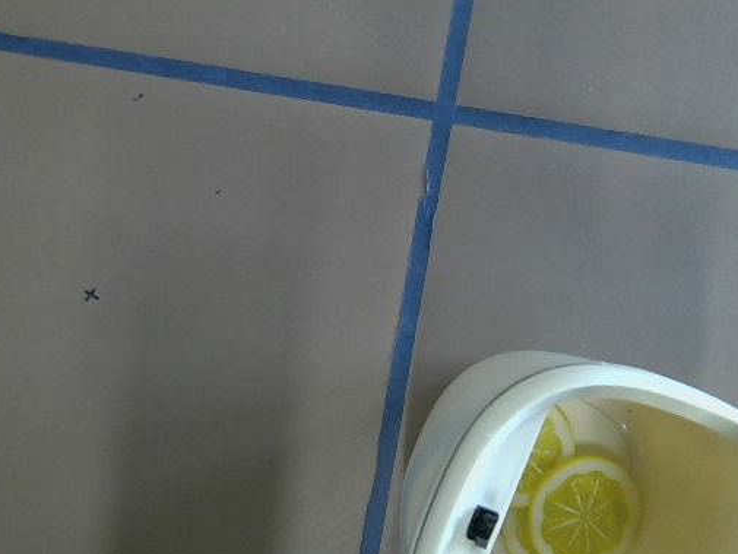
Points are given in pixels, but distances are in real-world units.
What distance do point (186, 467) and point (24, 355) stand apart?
10.4 cm

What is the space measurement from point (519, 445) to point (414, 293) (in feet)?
0.47

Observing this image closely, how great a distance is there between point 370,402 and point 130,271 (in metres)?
0.14

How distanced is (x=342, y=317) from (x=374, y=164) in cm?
8.2

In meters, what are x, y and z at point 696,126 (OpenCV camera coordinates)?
(0.171, -0.079, 0.357)

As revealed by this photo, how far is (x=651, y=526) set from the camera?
34.1 centimetres

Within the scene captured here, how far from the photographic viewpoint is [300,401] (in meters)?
0.35

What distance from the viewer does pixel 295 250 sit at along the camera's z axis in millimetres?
354

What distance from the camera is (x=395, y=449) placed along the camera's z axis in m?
0.35

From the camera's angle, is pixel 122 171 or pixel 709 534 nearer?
pixel 709 534

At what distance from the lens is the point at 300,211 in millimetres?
354

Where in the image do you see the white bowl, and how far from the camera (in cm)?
(475, 440), 21.7 cm

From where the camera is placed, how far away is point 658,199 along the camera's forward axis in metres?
0.36

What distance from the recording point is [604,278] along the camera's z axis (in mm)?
355

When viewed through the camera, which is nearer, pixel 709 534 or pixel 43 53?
pixel 709 534

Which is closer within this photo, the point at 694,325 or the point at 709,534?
the point at 709,534

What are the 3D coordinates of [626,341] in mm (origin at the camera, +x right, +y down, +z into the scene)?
(134, 34, 354)

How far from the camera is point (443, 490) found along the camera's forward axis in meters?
0.22
